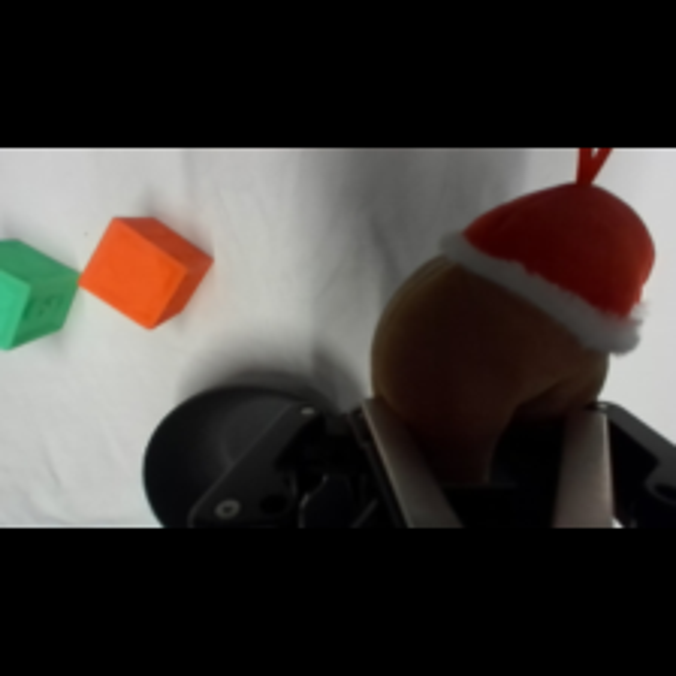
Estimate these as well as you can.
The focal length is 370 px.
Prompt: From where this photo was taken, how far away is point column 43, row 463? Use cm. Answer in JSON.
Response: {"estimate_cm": 34.6}

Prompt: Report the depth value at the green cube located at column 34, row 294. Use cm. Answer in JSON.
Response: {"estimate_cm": 25.2}

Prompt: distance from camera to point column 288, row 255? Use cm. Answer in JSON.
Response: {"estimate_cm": 28.2}

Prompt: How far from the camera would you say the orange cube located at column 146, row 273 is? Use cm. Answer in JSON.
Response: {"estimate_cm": 24.0}

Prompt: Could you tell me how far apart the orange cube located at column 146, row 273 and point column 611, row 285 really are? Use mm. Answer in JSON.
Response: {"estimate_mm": 247}

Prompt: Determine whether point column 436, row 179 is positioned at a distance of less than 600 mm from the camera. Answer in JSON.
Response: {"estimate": true}

